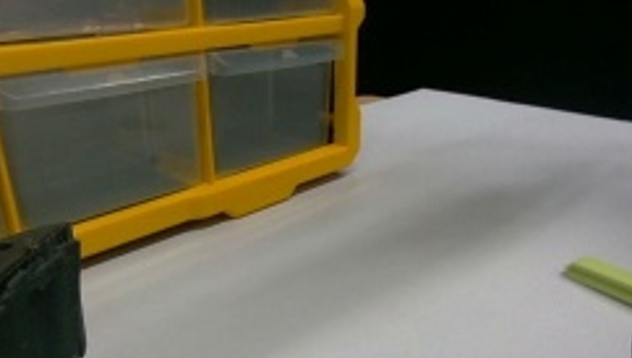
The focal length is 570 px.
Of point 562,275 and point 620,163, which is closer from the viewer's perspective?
point 562,275

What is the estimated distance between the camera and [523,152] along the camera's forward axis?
507 millimetres

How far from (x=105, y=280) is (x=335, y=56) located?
222 millimetres

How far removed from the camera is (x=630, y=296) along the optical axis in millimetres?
272

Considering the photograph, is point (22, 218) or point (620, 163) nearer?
point (22, 218)

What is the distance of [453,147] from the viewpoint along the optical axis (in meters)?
0.526

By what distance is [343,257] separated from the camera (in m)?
0.325

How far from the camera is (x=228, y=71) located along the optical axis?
34.6 cm

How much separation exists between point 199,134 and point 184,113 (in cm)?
1.8

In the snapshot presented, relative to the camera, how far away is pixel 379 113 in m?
0.647

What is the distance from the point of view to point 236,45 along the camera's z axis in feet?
1.156

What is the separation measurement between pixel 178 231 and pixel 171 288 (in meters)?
0.071

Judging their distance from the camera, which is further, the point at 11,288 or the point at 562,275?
the point at 562,275

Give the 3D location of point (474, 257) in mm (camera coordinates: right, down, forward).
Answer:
(91, 45, 325)

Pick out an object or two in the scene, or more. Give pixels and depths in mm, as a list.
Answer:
- small green stick (604, 280): 283 mm

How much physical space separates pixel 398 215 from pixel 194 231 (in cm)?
13.5

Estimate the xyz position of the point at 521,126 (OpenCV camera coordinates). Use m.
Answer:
(0.209, -0.052, 0.588)

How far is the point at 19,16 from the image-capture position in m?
0.267
